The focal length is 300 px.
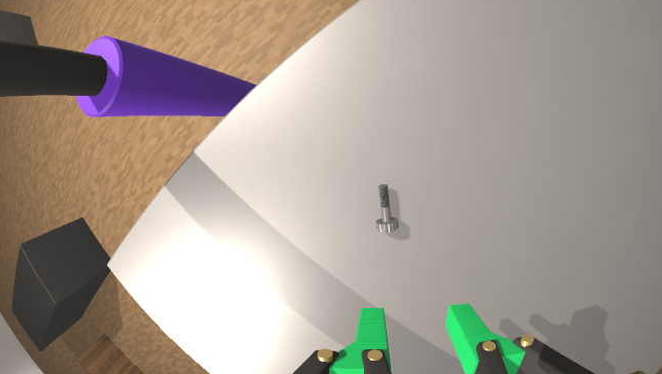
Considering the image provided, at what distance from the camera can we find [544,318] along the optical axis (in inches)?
10.65

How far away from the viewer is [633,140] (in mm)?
214

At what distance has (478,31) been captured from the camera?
0.215 meters

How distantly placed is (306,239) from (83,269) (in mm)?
1431

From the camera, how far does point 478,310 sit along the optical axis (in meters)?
0.273

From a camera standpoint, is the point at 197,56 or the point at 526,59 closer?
the point at 526,59

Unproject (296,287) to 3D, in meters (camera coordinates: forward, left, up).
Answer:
(0.282, 0.035, -0.101)

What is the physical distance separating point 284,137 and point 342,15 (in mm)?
119

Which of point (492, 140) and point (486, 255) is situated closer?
point (492, 140)

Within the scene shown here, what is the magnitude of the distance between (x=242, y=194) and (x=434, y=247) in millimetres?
186

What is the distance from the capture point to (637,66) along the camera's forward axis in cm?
19.3

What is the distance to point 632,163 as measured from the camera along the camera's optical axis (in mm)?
220

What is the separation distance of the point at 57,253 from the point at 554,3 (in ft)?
5.735

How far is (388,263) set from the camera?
0.880 ft

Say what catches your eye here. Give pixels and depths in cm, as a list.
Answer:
- bolt [387,221]: 24.5 cm

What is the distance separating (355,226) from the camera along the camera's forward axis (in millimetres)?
263

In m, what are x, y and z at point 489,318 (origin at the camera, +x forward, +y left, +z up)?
(0.274, -0.174, -0.150)
